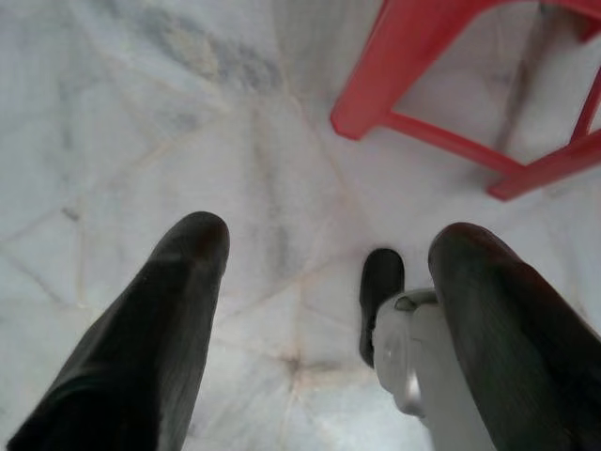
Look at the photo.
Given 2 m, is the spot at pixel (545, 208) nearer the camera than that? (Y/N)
Y
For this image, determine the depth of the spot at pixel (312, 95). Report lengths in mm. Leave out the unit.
641
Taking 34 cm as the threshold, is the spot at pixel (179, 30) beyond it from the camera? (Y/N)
Y
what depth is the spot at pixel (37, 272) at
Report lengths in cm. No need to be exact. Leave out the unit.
65
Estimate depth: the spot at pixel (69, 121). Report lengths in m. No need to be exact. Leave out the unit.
0.65
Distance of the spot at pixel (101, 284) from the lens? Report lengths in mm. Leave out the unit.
645
